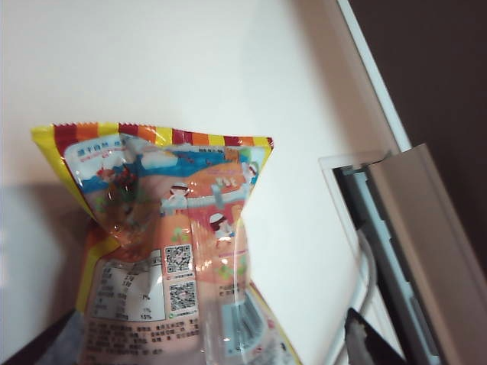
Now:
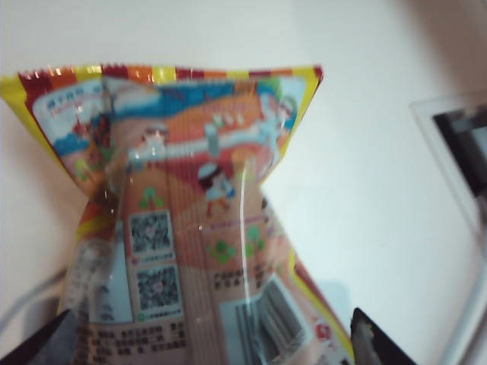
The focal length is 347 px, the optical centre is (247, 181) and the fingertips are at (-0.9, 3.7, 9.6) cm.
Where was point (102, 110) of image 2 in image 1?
[124, 161]
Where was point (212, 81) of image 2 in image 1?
[209, 149]
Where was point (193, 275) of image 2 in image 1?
[206, 287]
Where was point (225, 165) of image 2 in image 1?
[227, 215]
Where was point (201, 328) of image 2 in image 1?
[209, 322]
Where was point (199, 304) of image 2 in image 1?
[209, 306]
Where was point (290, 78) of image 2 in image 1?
[255, 148]
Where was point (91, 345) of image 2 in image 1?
[129, 337]
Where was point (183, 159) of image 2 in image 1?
[199, 209]
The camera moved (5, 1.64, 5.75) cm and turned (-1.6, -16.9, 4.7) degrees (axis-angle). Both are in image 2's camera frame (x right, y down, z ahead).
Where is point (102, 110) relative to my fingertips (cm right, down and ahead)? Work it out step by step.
Match in image 1: (124, 161)
Lens distortion: small
Without the rotation = (124, 161) rotated by (1.6, 16.9, -4.7) degrees = (229, 158)
Shift in x = 229 - 102 = 127 px
Pixels from centre = 229 - 247 = -18 px
Depth = (focal length × move right - pixels from centre × move ahead) / shift = (347 × 5 - (-18) × 5.75) / 127 = (1735 - (-103.5)) / 127 = 1838.5 / 127 = 14.5 cm
Right of the camera = (x - centre x) × depth / focal length = (102 - 247) × 14.5 / 347 = -6.1 cm
Down from the camera = (y - centre y) × depth / focal length = (110 - 181) × 14.5 / 347 = -3.0 cm
From the fingertips = (right, down, depth) - fingertips = (-6.1, -3.0, 14.5) - (-0.9, 3.7, 9.6) = (-5.2, -6.7, 4.9) cm
If I closed now, would that point be between the fingertips? no
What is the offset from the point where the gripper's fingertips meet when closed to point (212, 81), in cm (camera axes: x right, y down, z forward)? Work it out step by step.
Match in image 1: (209, 149)
Lens distortion: small
Without the rotation = (209, 149) rotated by (1.6, 16.9, -4.7) degrees = (309, 138)
Shift in x = 309 - 212 = 97 px
Pixels from centre = 309 - 247 = 62 px
Depth = (focal length × move right - pixels from centre × move ahead) / shift = (347 × 5 - 62 × 5.75) / 97 = (1735 - 356.5) / 97 = 1378.5 / 97 = 14.2 cm
Right of the camera = (x - centre x) × depth / focal length = (212 - 247) × 14.2 / 347 = -1.4 cm
Down from the camera = (y - centre y) × depth / focal length = (81 - 181) × 14.2 / 347 = -4.1 cm
From the fingertips = (right, down, depth) - fingertips = (-1.4, -4.1, 14.2) - (-0.9, 3.7, 9.6) = (-0.5, -7.8, 4.6) cm
If I closed now, would that point be between the fingertips? no
